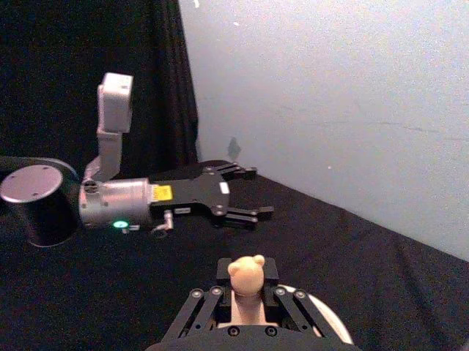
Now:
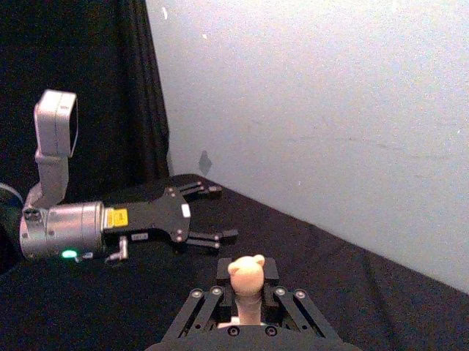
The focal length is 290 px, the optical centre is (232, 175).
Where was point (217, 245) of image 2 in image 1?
[255, 219]
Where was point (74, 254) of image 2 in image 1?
[124, 225]
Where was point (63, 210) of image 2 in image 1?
[116, 184]
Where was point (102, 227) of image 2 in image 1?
[150, 201]
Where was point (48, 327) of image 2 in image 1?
[100, 291]
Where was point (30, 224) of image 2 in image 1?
[88, 195]
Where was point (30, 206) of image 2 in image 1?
[89, 179]
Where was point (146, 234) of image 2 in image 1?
[188, 208]
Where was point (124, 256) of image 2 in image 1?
[170, 227]
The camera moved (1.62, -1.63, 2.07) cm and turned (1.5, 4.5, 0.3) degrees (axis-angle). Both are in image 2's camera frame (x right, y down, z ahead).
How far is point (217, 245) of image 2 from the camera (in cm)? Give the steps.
Same point in image 1: (255, 219)
Lens distortion: small
Without the rotation = (255, 219) rotated by (-1.5, -4.5, -0.3) degrees = (232, 227)
Parallax in y = 227 - 245 = -18 px
Pixels from centre = 227 - 175 = 52 px
Depth = (focal length * move down - pixels from centre * move ahead) / parallax = (290 * (-1.63) - 52 * 2.07) / (-18) = (-472.7 - 107.64) / (-18) = -580.34 / (-18) = 32.2 cm
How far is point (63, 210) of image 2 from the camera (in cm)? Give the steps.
Same point in image 1: (116, 184)
Lens distortion: small
Without the rotation = (116, 184) rotated by (-1.5, -4.5, -0.3) degrees = (89, 193)
Parallax in x = 89 - 63 = 26 px
Pixels from centre = 89 - 232 = -143 px
Depth = (focal length * move right - pixels from centre * move ahead) / parallax = (290 * 1.62 - (-143) * 2.07) / 26 = (469.8 - (-296.01)) / 26 = 765.81 / 26 = 29.5 cm
